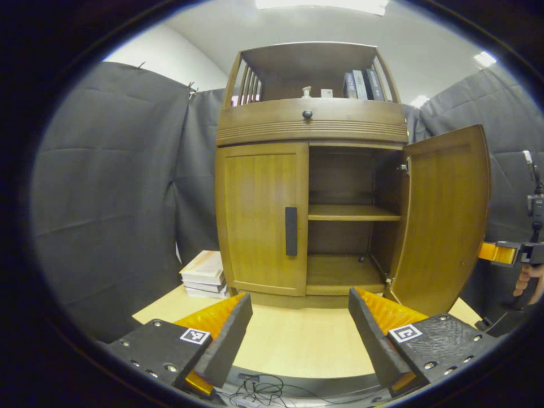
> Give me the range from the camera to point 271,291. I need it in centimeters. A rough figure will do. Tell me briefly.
The z-distance from the camera to point 271,291 is 56 centimeters.
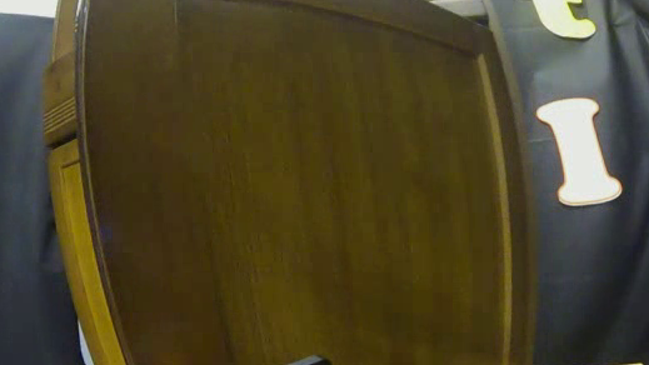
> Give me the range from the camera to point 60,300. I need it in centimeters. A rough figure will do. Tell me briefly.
The z-distance from the camera to point 60,300 is 103 centimeters.
